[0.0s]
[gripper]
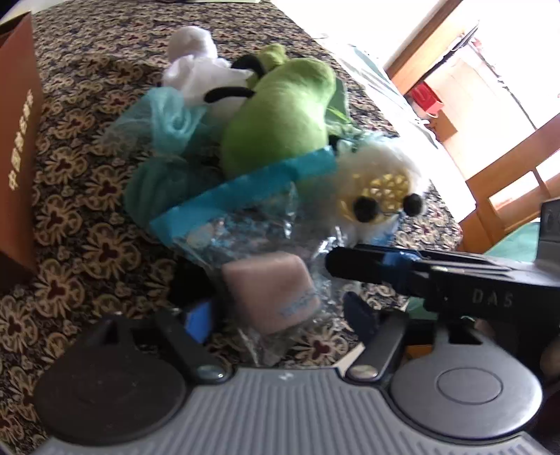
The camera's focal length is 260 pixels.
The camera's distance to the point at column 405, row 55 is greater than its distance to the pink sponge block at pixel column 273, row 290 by 0.922 m.
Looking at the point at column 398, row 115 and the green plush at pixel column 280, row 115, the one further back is the point at column 398, row 115.
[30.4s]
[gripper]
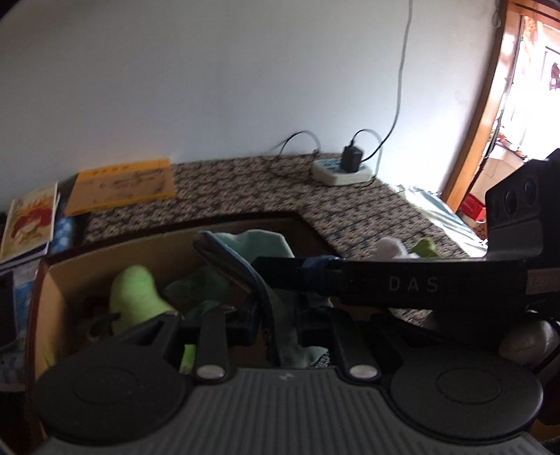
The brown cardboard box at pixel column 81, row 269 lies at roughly 0.211 m from the camera.
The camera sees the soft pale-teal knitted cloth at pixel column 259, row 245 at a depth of 0.153 m.
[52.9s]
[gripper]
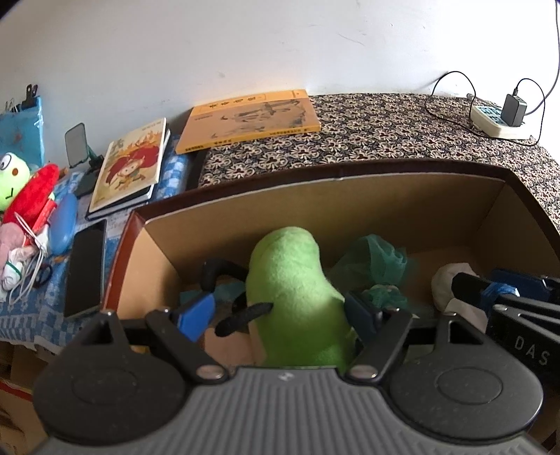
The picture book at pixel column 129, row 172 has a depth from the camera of 0.368 m.
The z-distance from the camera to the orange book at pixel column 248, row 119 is 0.439 m.
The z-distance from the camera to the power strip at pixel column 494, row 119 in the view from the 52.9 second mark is 0.381 m.
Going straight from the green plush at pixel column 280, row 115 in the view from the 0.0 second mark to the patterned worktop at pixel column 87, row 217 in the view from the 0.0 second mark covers 0.149 m.
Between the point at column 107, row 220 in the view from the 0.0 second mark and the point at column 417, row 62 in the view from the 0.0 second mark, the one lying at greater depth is the point at column 417, row 62 in the view from the 0.0 second mark.
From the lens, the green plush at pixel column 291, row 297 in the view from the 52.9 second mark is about 0.138 m away.
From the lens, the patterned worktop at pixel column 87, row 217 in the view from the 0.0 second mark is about 0.144 m away.
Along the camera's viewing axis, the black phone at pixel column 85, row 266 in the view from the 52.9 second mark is 0.281 m out.
